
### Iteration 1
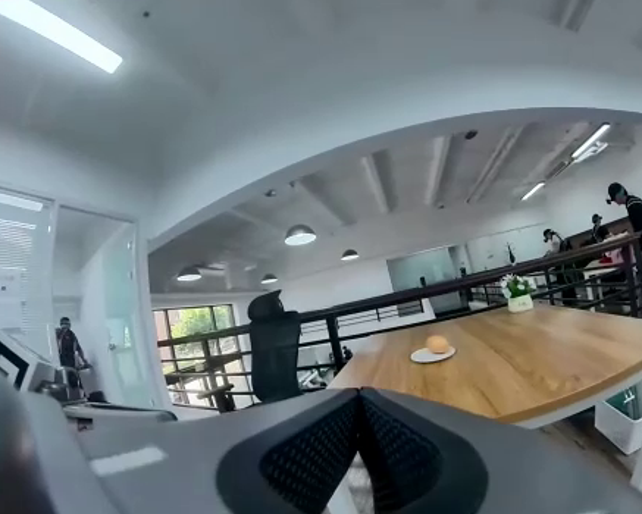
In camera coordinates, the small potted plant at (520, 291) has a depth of 2.6 ft.
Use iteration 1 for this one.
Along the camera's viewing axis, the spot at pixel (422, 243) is 20.3 ft out.

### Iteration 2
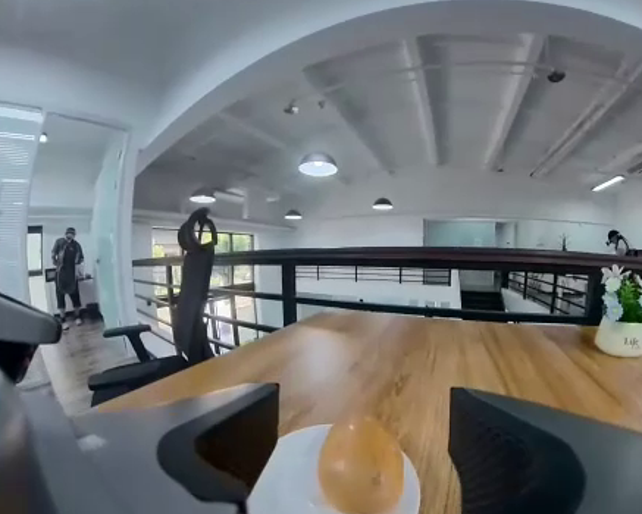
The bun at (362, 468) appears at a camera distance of 0.4 ft.
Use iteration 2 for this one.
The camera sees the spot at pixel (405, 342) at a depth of 1.5 ft.
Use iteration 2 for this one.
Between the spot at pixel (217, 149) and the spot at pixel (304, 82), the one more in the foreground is the spot at pixel (304, 82).
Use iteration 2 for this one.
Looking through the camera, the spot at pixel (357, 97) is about 11.2 ft away.
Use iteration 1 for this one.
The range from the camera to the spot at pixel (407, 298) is 4.4 ft.
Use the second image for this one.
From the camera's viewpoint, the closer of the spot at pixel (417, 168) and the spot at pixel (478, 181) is the spot at pixel (478, 181).
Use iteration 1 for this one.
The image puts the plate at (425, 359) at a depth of 2.0 ft.
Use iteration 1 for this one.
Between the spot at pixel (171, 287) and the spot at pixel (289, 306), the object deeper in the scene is the spot at pixel (289, 306).
